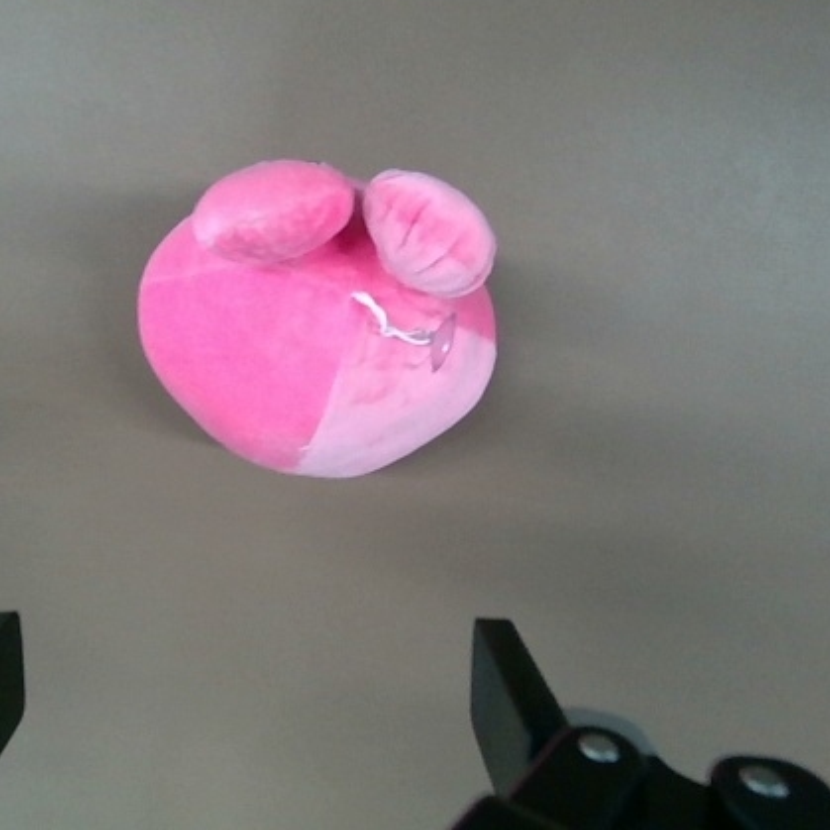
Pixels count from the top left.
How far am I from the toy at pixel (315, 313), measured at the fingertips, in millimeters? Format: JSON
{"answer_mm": 178}
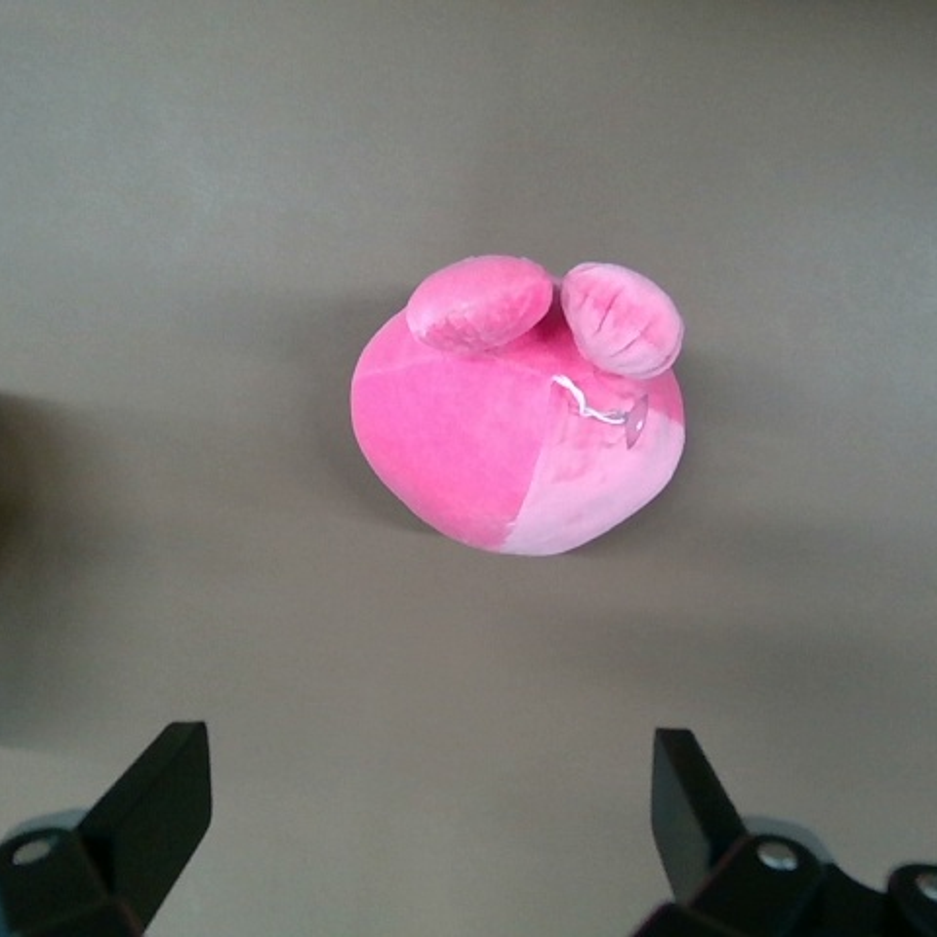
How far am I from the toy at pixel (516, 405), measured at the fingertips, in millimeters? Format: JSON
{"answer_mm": 206}
